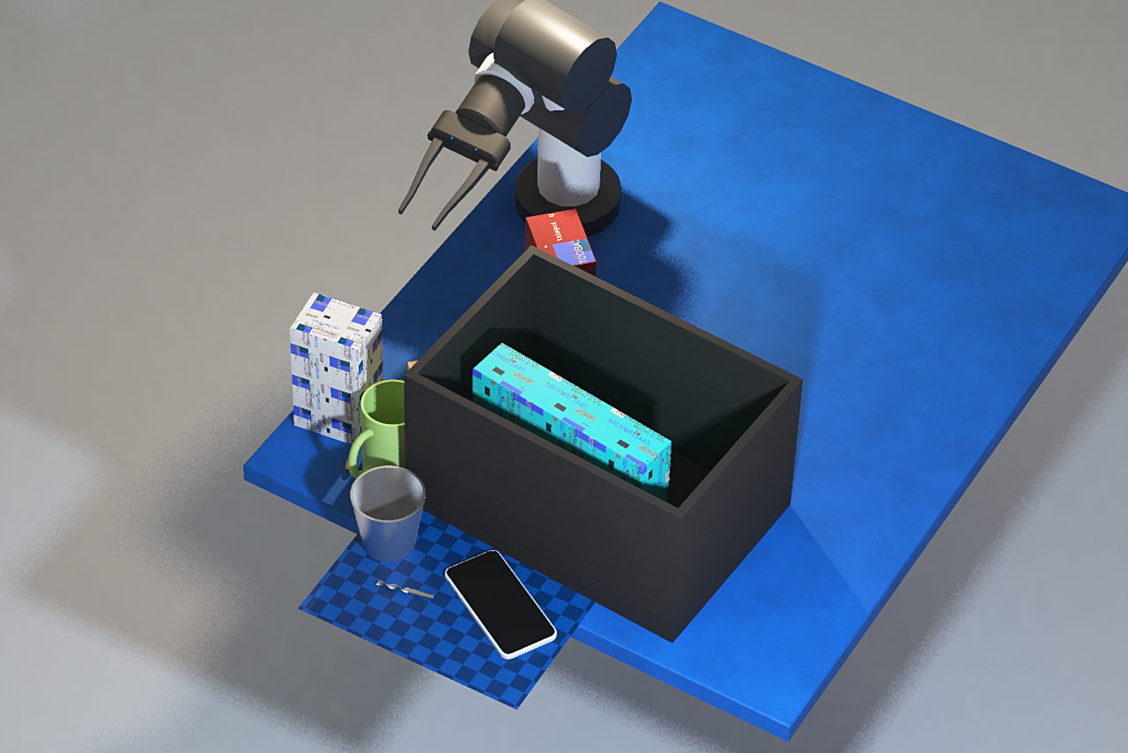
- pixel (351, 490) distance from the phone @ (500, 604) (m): 0.22
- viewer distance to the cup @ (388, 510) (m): 4.31
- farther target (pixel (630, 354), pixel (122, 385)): pixel (122, 385)
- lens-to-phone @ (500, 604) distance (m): 4.23
